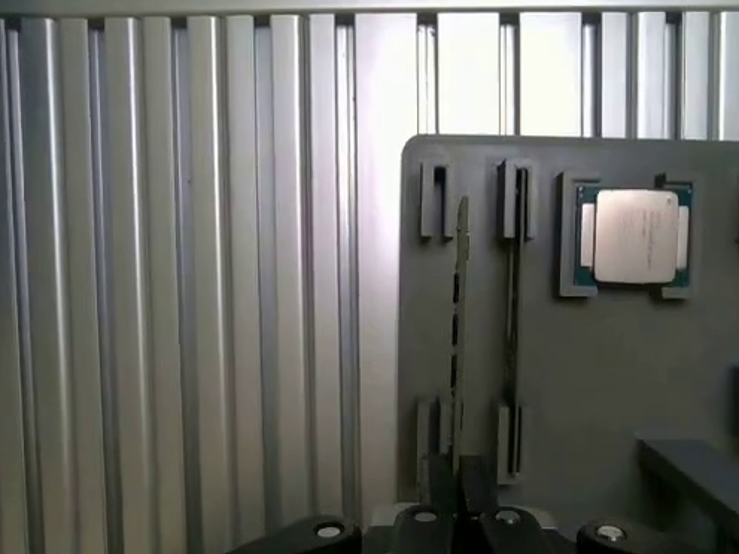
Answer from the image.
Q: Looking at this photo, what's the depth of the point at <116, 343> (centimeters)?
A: Approximately 29.5 centimeters
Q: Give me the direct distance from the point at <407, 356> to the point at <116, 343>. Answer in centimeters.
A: Approximately 14.3 centimeters
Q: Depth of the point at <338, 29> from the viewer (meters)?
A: Approximately 0.292 meters
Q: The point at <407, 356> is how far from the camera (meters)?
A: Approximately 0.282 meters
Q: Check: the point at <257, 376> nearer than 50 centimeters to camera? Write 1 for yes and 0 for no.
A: 1
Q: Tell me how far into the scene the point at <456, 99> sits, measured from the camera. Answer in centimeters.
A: Approximately 28.5 centimeters
